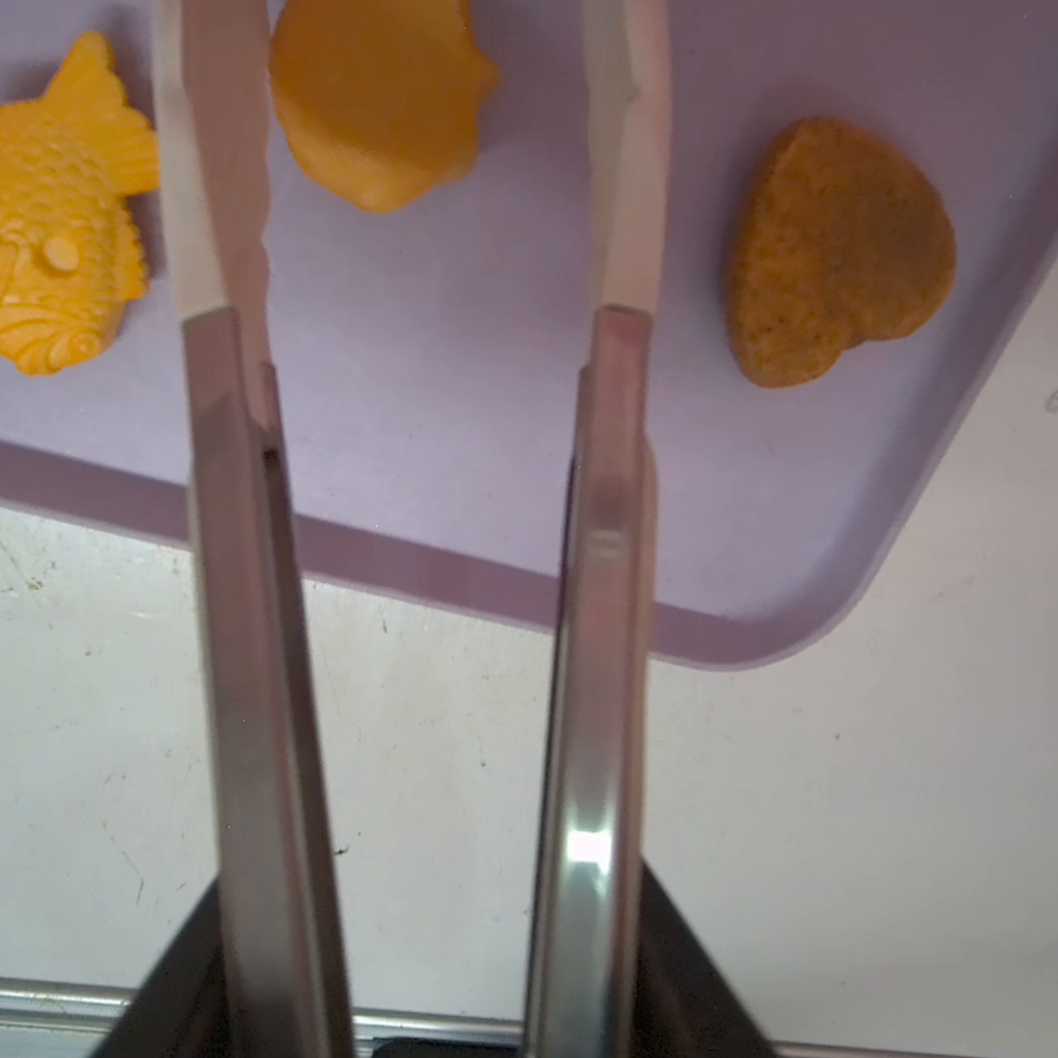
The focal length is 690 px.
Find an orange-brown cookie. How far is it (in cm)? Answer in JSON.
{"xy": [843, 253], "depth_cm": 15.2}
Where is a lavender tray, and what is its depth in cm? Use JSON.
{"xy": [958, 2], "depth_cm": 14.5}
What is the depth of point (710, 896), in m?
0.246
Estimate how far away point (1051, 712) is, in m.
0.219
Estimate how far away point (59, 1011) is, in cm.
25.5
